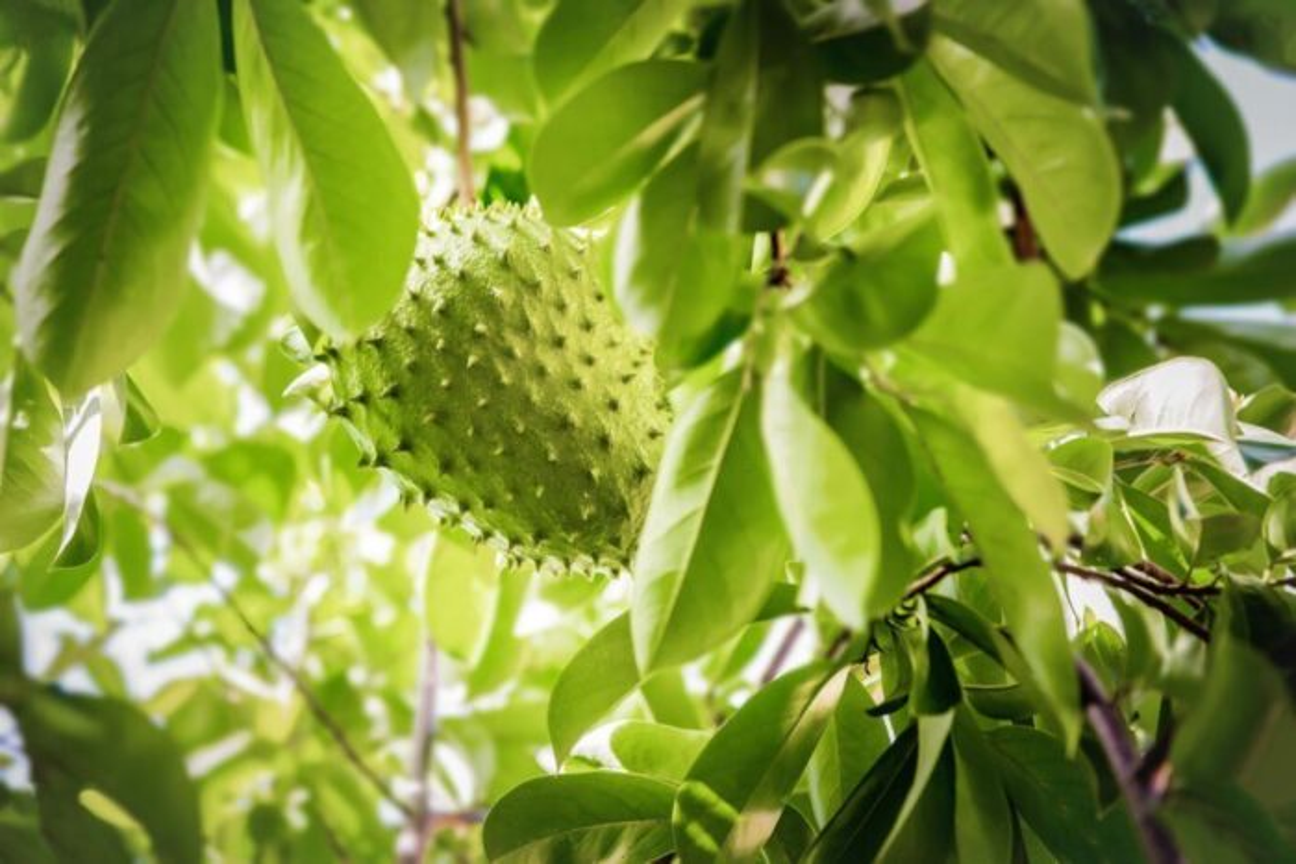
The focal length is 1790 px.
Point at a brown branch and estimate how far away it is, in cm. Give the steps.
Position in the image: (1137, 594)
Endpoints: (1059, 561), (1209, 633)
Apparent span = sqrt((1209 - 1059)^2 + (633 - 561)^2) = 166 px
Real span ≈ 6.9 cm
Distance from the camera = focal length * real span / apparent span = 1790 * 6.9 / 166 = 74.4 cm
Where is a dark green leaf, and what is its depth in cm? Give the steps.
Position in the image: (708, 531)
Endpoints: (678, 661), (741, 369)
Apparent span = sqrt((741 - 678)^2 + (661 - 369)^2) = 299 px
Real span ≈ 10.6 cm
Distance from the camera = focal length * real span / apparent span = 1790 * 10.6 / 299 = 63.5 cm
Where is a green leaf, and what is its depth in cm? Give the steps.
Position in the image: (1008, 563)
Endpoints: (941, 419), (1078, 733)
Apparent span = sqrt((1078 - 941)^2 + (733 - 419)^2) = 343 px
Real span ≈ 11.6 cm
Distance from the camera = focal length * real span / apparent span = 1790 * 11.6 / 343 = 60.5 cm
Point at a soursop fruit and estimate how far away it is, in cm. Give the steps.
Position in the image: (508, 391)
Endpoints: (419, 239), (623, 565)
Apparent span = sqrt((623 - 419)^2 + (565 - 239)^2) = 385 px
Real span ≈ 19.0 cm
Distance from the camera = focal length * real span / apparent span = 1790 * 19.0 / 385 = 88.3 cm
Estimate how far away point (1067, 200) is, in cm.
62.1
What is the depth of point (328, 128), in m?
0.674
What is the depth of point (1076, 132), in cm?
61.8
